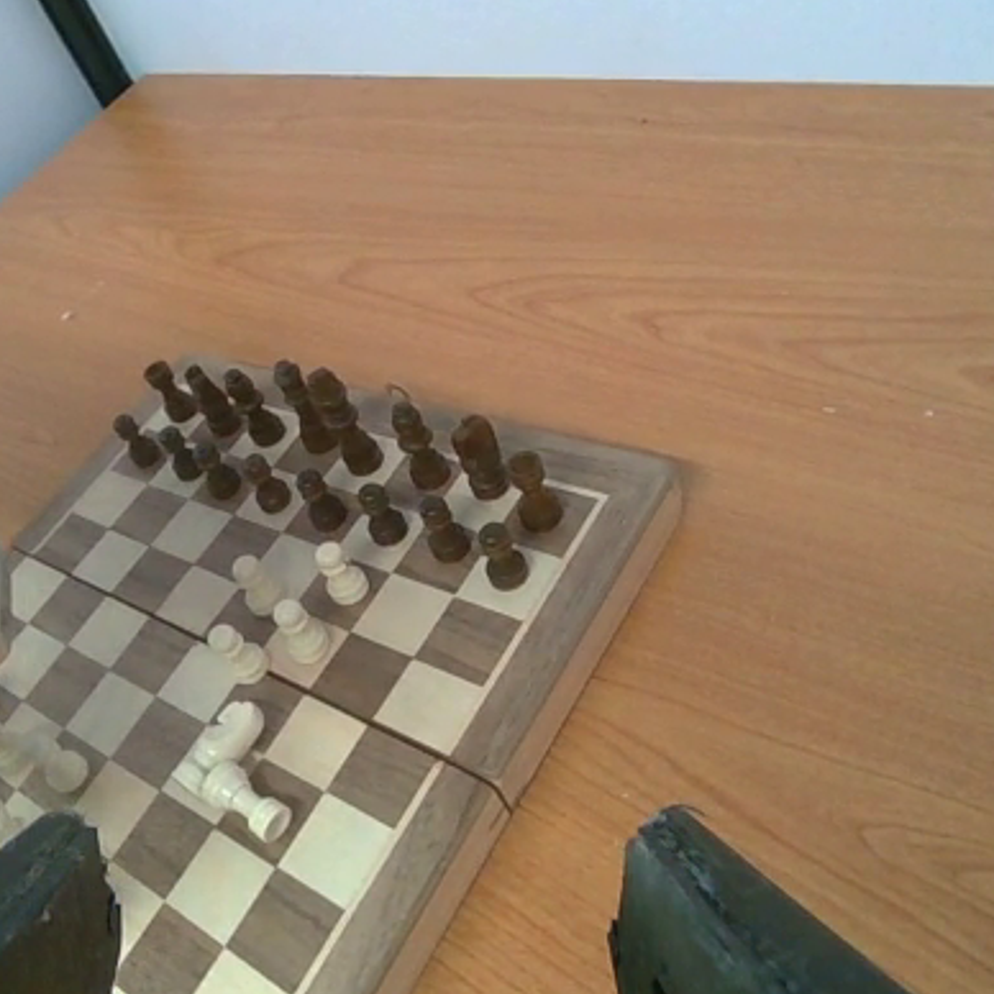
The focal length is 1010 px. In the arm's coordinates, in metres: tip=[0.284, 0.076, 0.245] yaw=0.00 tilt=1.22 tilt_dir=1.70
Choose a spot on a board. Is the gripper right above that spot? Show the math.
Board: pixel (275, 956)
Spot straight below the gripper: below the image
Error right in the image: about -0.105 m
Error up in the image: about 0.071 m
Image right, in the arm's axes = (cos(yaw), sin(yaw)) = (cos(0.00), sin(0.00)) = (1.000, 0.000)
Image up, in the arm's axes = (-sin(yaw), cos(yaw)) = (0.000, 1.000)
Move = error right * image right + error up * image up = -0.105 * (1.000, 0.000) + 0.071 * (0.000, 1.000) = (-0.105, 0.071) m
Target = tip + move = (0.284, 0.076) + (-0.105, 0.071) = (0.179, 0.147) m
Length of the move = sqrt((-0.105)^2 + 0.071^2) = 0.127 m
Lined up (within 0.02 m)? 0.127 >= 0.02, so no
